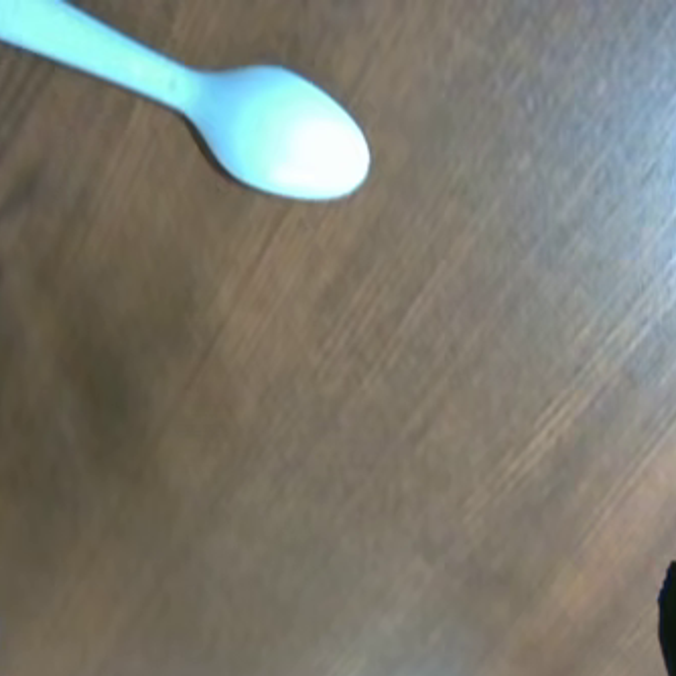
side-to-side offset of the white spoon from fingertips
(in mm) A rough figure will do.

Left by 9 mm

What advance is still needed to bring the fingertips level with the white spoon? (in mm) A rough figure will do.

~128 mm

Please tell me if, in the camera image, the end effector must shift up or down to be aimed at the white spoon.

Up

